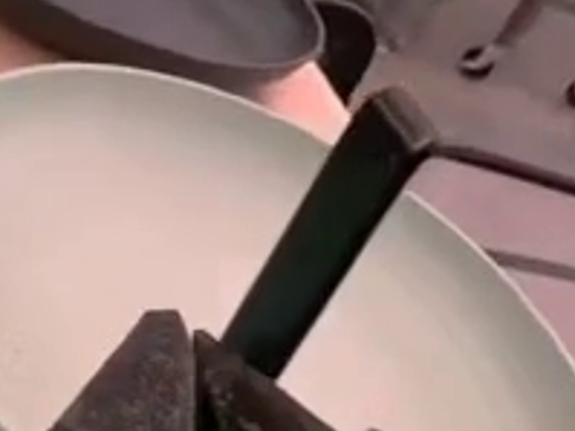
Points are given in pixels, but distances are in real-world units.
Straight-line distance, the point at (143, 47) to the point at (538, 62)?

Roughly 386.2 cm

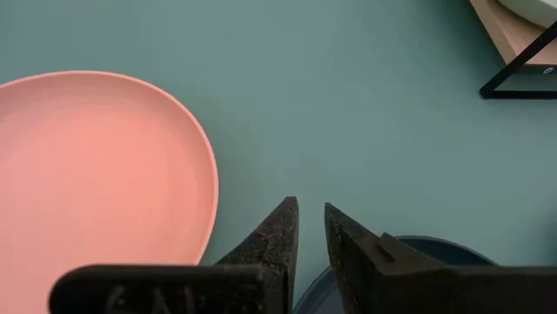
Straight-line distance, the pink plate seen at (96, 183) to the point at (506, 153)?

Roughly 34.9 cm

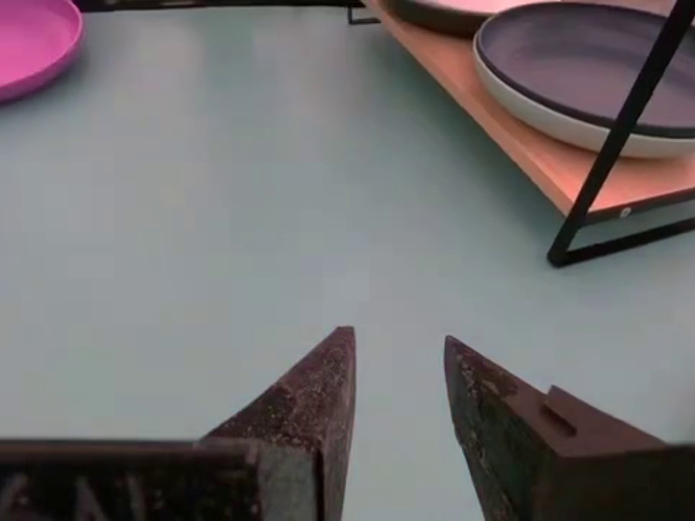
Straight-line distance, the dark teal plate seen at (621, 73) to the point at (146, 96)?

Roughly 38.9 cm

